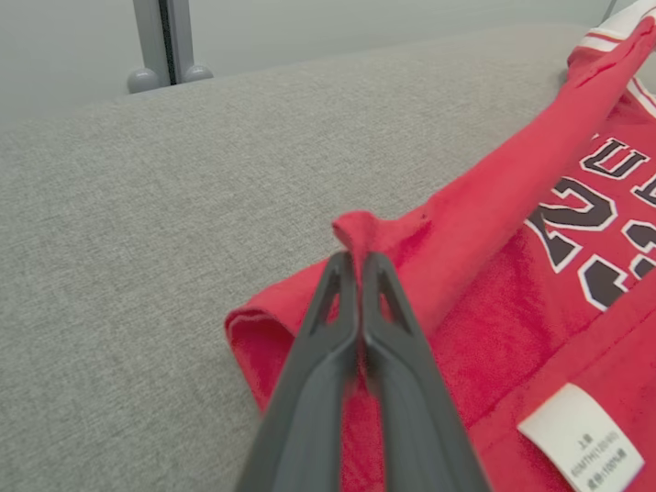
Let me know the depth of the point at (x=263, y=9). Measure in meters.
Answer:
0.608 m
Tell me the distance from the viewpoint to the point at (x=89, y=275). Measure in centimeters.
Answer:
18.0 cm
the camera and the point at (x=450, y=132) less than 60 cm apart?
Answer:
Yes
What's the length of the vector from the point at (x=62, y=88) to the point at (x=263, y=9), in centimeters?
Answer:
27.0 cm
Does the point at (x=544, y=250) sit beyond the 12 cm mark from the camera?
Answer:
Yes
